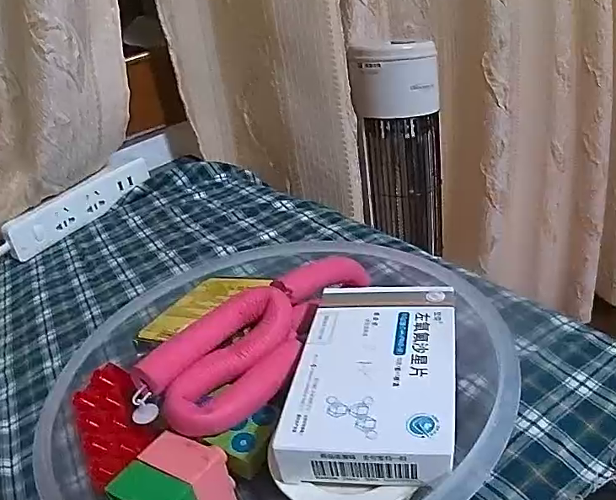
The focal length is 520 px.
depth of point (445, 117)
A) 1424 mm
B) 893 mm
B)
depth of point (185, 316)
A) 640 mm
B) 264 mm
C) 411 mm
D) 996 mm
B)
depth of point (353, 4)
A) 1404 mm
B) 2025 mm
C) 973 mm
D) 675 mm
D)
